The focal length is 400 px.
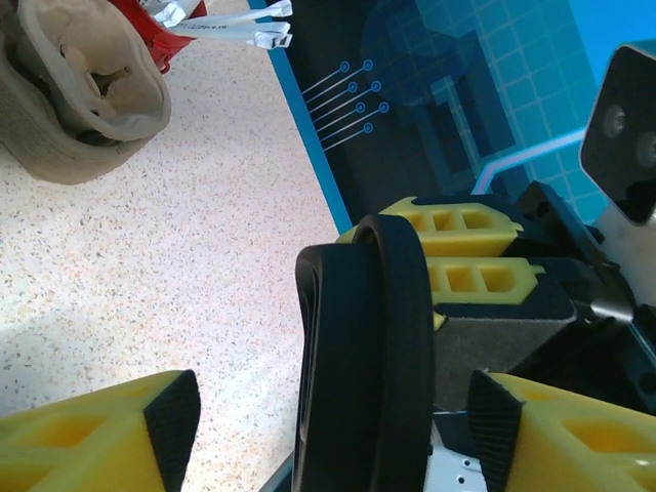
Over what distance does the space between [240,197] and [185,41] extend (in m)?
0.200

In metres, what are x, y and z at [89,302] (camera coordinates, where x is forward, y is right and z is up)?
(0.342, -0.206, -0.050)

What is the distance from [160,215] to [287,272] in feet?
0.632

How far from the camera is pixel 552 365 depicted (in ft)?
0.425

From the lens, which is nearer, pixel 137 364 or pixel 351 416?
pixel 351 416

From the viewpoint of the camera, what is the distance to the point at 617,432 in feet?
0.217

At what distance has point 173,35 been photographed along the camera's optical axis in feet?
1.152

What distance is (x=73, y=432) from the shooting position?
7.0 cm

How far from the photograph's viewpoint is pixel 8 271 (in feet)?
0.994

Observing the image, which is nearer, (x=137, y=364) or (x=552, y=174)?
(x=137, y=364)

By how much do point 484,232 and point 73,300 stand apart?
336mm

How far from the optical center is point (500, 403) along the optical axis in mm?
77

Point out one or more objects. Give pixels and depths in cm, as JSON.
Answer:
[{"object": "blue lip", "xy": [309, 133], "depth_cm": 70.9}]

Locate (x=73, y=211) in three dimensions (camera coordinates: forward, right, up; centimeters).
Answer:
(35.2, -22.6, 3.0)

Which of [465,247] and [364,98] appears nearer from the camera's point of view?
[465,247]

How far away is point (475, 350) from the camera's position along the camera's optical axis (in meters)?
0.115

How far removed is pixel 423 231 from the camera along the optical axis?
141 mm
